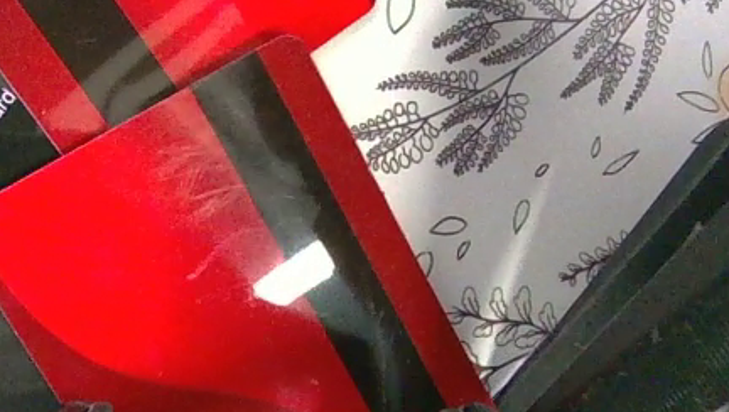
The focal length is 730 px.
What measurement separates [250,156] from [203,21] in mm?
21

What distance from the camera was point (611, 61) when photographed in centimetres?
13.8

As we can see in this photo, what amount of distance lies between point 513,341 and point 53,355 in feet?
0.245

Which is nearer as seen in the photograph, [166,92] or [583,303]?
[166,92]

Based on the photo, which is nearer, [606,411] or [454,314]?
[606,411]

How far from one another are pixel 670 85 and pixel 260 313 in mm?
90

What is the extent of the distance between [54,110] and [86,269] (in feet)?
0.072

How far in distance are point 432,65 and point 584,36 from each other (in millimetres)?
32

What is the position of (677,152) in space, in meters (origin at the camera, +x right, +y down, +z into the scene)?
(0.058, -0.010, 0.145)

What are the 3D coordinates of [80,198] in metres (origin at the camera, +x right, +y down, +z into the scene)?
(-0.038, -0.001, 0.094)

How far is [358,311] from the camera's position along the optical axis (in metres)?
0.112

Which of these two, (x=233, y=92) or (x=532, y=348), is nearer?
(x=233, y=92)

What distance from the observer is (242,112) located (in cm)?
10.4

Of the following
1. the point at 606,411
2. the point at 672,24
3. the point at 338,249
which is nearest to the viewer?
the point at 606,411

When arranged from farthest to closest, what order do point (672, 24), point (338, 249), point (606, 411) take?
point (672, 24) → point (338, 249) → point (606, 411)

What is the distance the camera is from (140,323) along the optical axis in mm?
98

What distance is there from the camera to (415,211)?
120 millimetres

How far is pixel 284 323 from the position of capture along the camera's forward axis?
0.107 metres

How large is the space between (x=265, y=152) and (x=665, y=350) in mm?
56

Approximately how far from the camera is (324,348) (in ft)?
0.360

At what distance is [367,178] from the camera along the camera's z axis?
11.3cm

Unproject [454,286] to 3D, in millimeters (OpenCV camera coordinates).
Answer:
(14, 13, 123)

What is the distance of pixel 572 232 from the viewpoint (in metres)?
0.134
